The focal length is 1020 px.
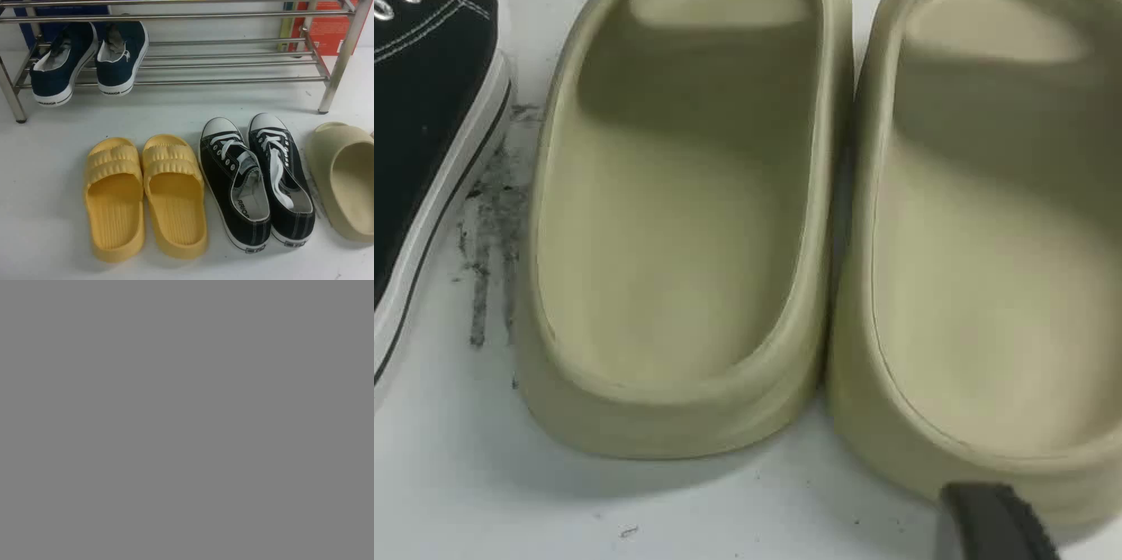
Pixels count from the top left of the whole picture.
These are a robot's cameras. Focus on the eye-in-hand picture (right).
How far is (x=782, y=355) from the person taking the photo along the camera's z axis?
262 millimetres

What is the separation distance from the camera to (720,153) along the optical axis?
336 millimetres

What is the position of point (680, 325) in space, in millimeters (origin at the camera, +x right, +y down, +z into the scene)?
(-19, 13, 285)

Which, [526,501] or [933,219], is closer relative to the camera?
[526,501]

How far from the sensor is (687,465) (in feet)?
0.894

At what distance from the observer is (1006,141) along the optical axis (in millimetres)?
333

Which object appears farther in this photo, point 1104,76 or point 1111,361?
point 1104,76

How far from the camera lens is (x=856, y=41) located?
17.15 inches

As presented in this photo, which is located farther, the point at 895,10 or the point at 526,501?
the point at 895,10

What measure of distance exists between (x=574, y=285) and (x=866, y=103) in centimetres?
11.3

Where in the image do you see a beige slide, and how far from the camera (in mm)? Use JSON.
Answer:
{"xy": [1013, 234], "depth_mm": 314}

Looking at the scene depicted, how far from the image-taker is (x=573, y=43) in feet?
1.063

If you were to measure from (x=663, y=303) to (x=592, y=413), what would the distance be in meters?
0.044

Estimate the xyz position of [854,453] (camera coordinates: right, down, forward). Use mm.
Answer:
(28, 47, 276)

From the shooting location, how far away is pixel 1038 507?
0.250 metres

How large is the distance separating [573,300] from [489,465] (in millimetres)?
51

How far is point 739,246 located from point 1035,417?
0.097 meters

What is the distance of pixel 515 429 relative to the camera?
0.920 ft
